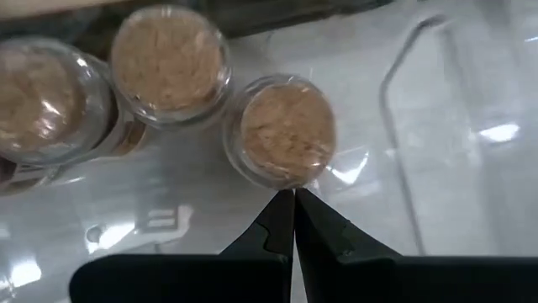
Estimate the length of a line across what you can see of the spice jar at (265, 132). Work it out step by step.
Real size ~ 3.7 cm
Edge pixels: (224, 132), (334, 132)
Size in the image = 334 - 224 = 110 px
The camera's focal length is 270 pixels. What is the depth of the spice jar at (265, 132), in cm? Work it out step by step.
Distance = focal length * real size / size in the image = 270 * 3.7 / 110 = 9.1 cm
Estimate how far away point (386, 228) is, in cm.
16.2
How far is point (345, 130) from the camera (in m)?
0.156
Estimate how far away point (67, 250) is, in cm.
13.7
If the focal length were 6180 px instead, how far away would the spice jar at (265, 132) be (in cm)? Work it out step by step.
Distance = focal length * real size / size in the image = 6180 * 3.7 / 110 = 207.9 cm
